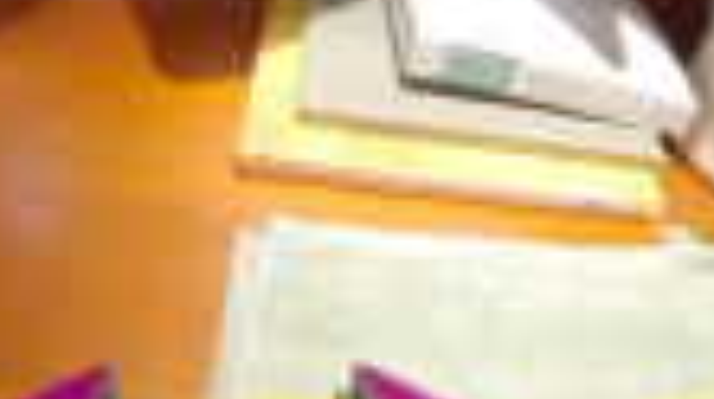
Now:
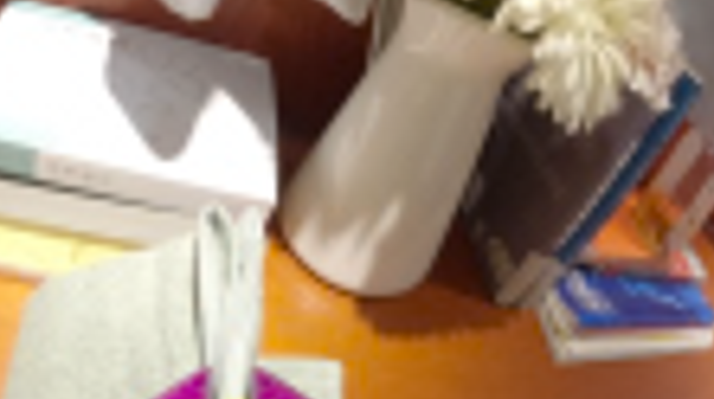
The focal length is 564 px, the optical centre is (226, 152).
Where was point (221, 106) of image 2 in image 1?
[626, 24]
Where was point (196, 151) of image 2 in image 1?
[636, 62]
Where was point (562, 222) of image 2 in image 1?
out of view
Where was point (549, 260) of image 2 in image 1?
out of view
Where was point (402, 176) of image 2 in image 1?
out of view
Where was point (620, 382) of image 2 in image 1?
out of view
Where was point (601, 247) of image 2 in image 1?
out of view
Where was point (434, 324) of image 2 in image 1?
out of view
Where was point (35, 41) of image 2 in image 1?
out of view
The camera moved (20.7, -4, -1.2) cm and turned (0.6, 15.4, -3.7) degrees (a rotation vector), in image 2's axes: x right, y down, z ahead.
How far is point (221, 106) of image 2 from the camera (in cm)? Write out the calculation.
Same point in image 1: (626, 24)
Lens distortion: too large to triangulate
Depth ~ 40.8 cm
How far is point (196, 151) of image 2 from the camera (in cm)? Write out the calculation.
Same point in image 1: (636, 62)
Lens distortion: too large to triangulate
Depth ~ 37.2 cm
